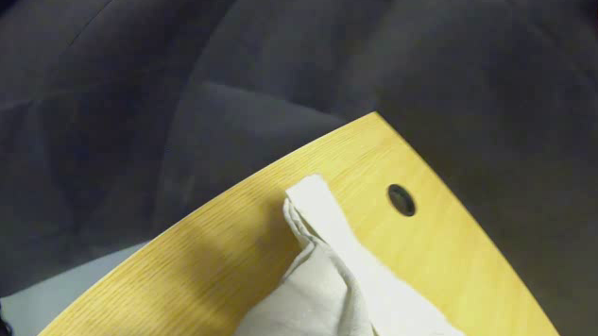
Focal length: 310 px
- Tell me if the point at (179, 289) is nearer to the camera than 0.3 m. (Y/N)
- Y
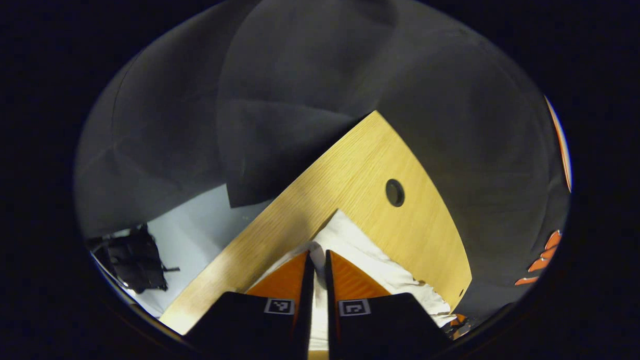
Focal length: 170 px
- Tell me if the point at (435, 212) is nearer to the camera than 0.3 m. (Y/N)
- N
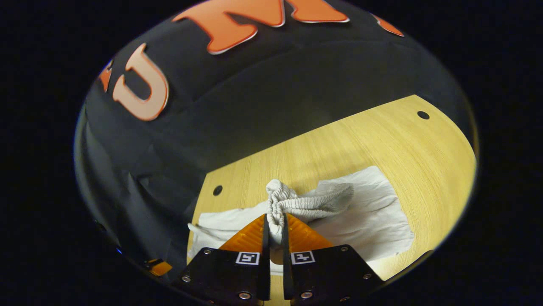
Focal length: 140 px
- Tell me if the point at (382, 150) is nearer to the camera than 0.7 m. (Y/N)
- Y
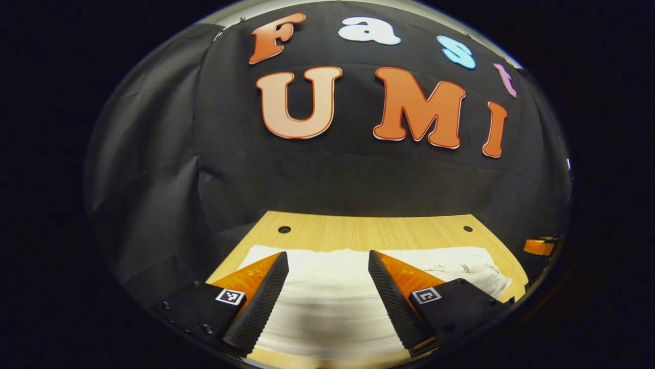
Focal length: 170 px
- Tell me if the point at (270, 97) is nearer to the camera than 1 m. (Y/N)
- Y
